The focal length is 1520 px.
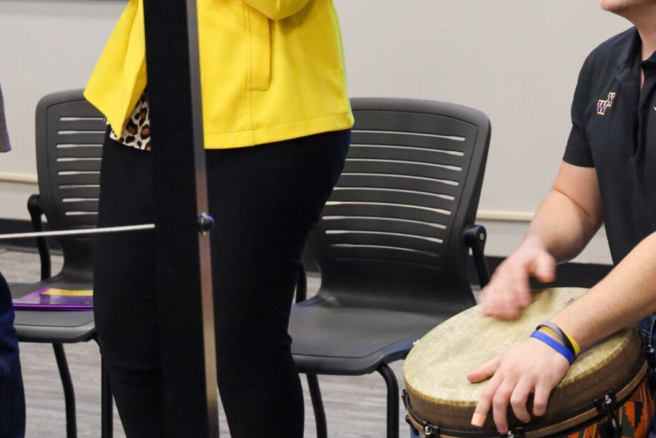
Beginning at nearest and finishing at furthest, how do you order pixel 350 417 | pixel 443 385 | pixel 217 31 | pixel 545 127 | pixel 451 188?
pixel 443 385 < pixel 217 31 < pixel 451 188 < pixel 350 417 < pixel 545 127

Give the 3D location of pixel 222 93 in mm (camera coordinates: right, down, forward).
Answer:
(-159, -189, 2281)

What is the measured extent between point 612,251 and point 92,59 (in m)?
3.20

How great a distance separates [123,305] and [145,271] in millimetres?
67

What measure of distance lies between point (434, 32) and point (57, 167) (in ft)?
5.71

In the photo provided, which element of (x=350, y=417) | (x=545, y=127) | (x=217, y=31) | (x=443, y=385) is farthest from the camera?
(x=545, y=127)

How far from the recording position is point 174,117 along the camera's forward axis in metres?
1.74

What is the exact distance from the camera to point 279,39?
2.29 metres

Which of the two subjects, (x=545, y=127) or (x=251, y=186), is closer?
(x=251, y=186)

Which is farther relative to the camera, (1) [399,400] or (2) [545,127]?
(2) [545,127]

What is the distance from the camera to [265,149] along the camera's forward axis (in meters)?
2.30

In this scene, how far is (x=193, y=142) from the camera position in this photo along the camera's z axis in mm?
1749

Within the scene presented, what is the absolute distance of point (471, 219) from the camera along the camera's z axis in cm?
270

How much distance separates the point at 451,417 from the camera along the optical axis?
73.6 inches

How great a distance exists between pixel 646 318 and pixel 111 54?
0.91 meters

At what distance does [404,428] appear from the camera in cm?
360

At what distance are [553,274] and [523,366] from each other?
0.29 metres

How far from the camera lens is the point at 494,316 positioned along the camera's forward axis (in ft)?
6.78

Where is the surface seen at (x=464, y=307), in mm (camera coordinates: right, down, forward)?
(245, 157, 2752)

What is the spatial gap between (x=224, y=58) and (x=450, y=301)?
73 centimetres

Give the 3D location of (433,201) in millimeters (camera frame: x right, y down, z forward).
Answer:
(191, -33, 2768)

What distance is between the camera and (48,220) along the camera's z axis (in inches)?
123

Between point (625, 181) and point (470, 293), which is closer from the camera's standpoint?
point (625, 181)
